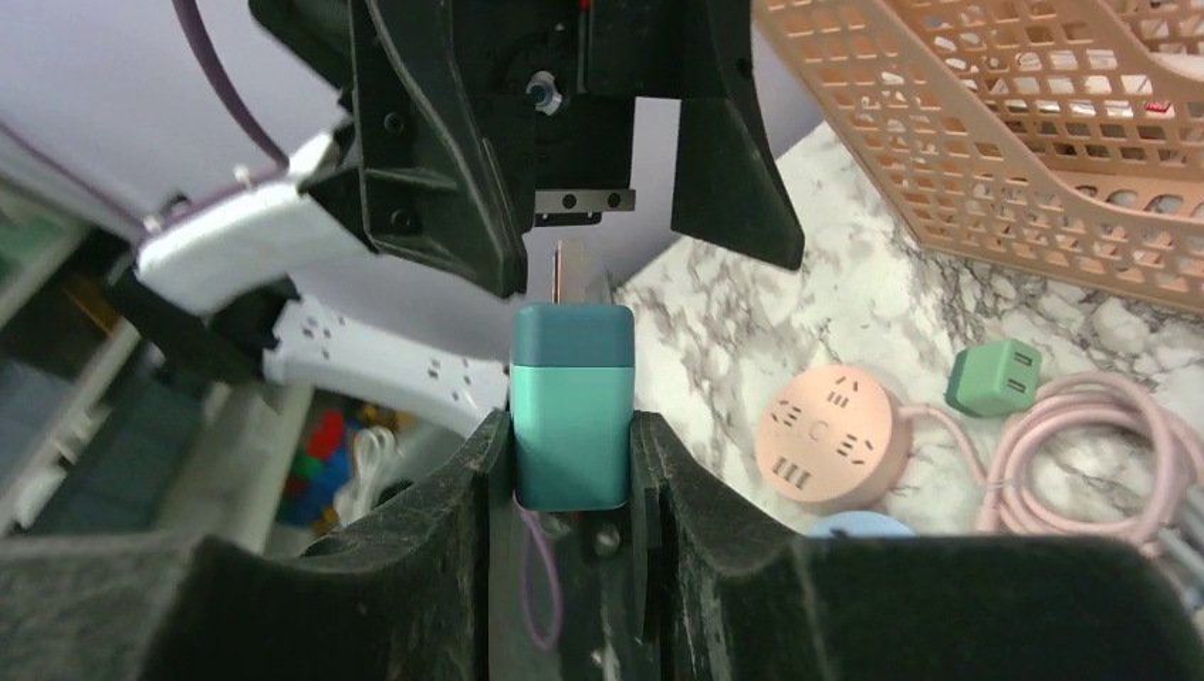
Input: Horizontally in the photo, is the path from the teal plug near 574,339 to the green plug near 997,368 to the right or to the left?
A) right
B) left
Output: A
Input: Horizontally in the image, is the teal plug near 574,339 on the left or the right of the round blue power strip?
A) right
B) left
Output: B
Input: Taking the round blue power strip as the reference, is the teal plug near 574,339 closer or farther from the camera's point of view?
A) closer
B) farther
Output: A
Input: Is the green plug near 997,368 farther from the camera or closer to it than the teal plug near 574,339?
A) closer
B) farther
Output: B
